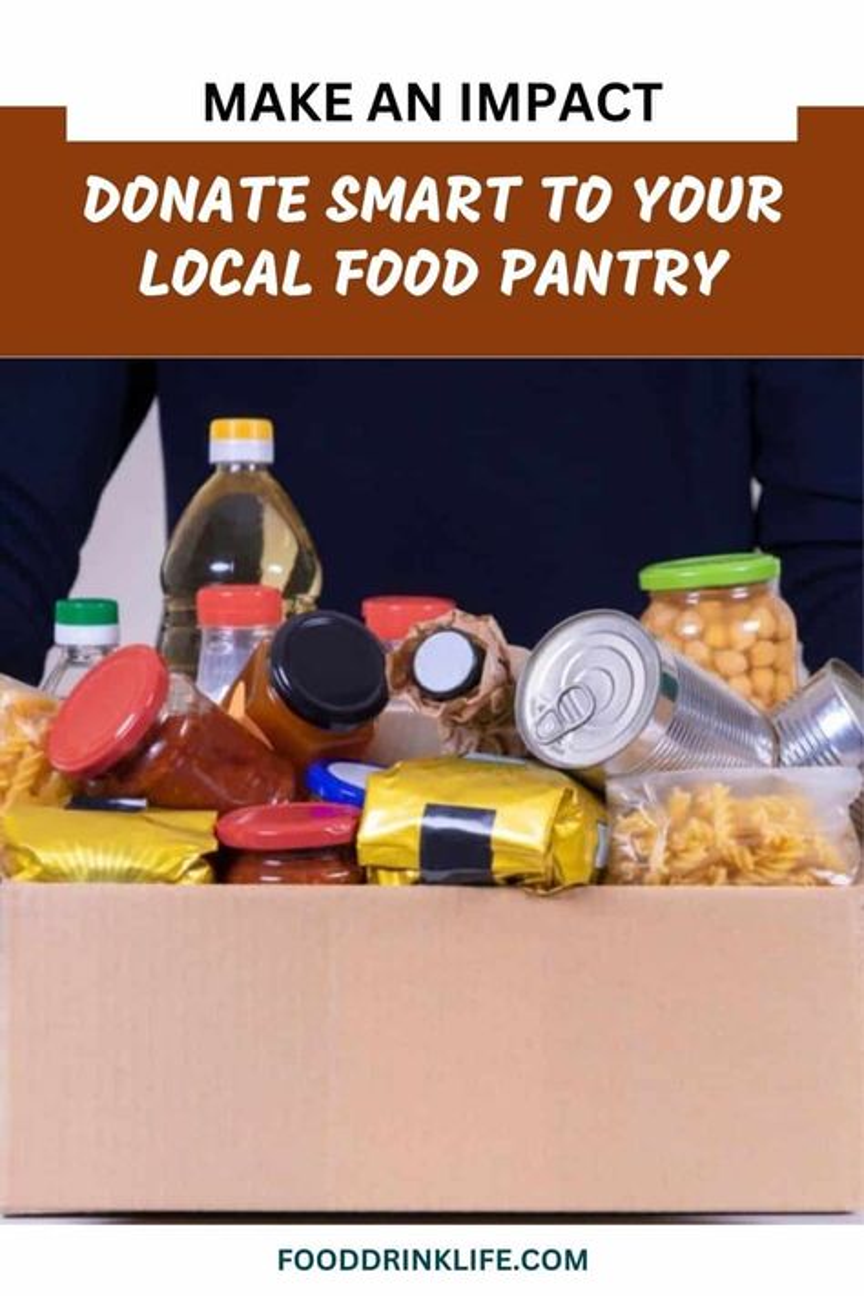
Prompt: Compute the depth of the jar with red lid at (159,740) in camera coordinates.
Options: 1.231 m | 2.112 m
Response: 1.231 m

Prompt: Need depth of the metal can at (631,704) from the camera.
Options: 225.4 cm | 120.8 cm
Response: 120.8 cm

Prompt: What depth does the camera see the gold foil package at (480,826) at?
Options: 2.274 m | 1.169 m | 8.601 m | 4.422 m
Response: 1.169 m

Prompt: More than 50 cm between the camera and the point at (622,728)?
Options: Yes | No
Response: Yes

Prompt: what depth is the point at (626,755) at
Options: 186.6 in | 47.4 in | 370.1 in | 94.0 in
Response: 47.4 in

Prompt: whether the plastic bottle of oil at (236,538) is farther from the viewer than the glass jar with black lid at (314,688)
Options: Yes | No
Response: Yes

